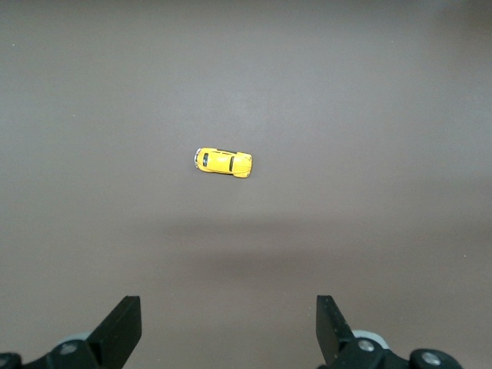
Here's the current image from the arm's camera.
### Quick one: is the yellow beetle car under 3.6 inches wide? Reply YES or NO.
YES.

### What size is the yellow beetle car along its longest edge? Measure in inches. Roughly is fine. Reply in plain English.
Taking its longest dimension, the yellow beetle car measures about 4 inches.

